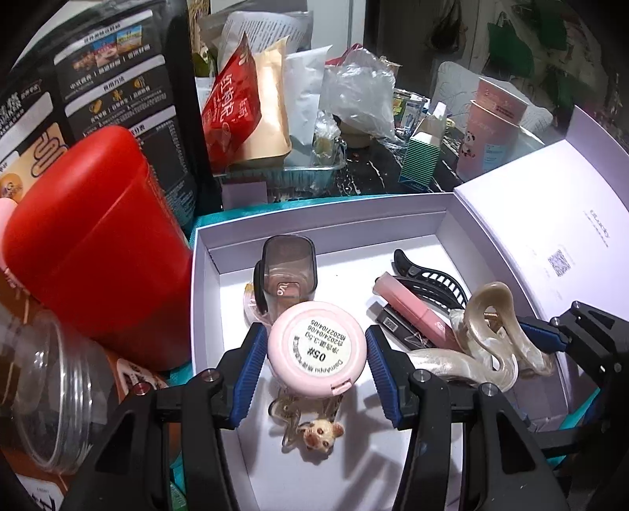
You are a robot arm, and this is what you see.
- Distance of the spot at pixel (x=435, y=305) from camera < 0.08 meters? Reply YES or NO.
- NO
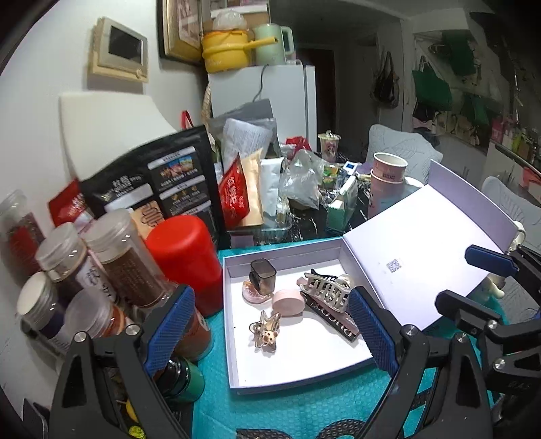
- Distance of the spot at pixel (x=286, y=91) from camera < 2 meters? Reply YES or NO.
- YES
